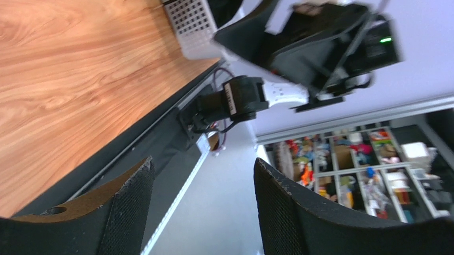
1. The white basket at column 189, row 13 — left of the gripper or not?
Yes.
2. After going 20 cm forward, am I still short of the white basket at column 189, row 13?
Yes.
